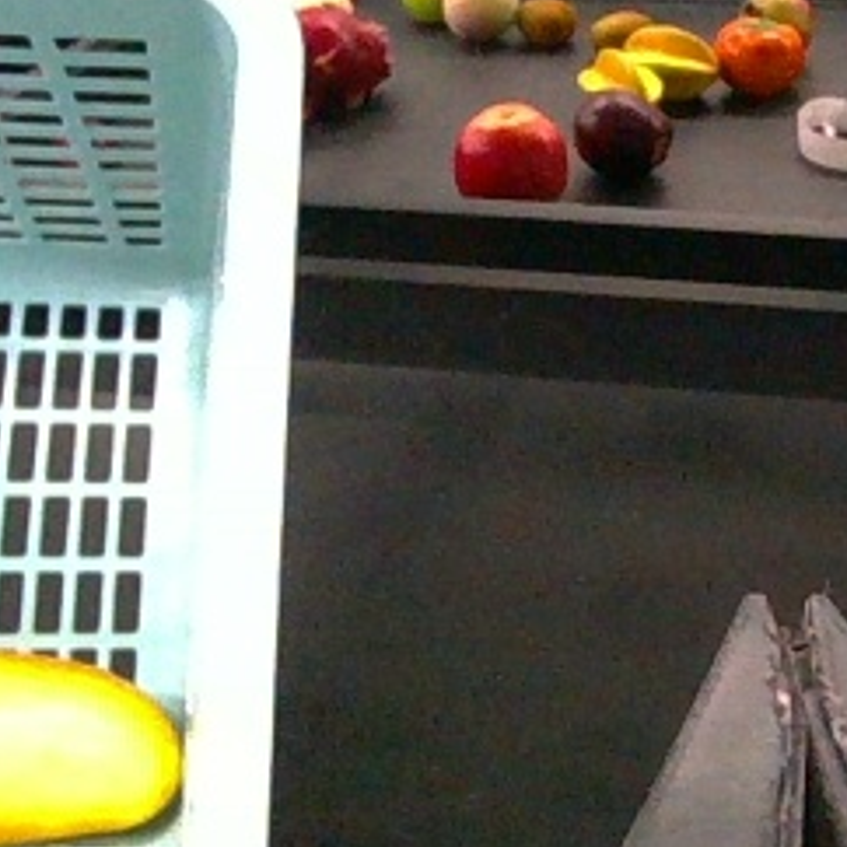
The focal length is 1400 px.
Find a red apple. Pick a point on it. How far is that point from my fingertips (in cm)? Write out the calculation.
Where the fingertips would meet: at (747, 631), depth ≈ 10.0 cm
Red apple: at (509, 159), depth ≈ 108.7 cm
Ahead = object depth - fingertip depth = 108.7 - 10.0 = 98.7 cm
Right of the fingertips ≈ -10.8 cm
Down from the fingertips ≈ -14.6 cm
Distance = √(ahead² + right² + down²) = √(98.7² + (-10.8)² + (-14.6)²) = 100.4 cm
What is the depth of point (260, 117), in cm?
35.9
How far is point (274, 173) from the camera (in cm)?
35.7
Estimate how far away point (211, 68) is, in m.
0.395
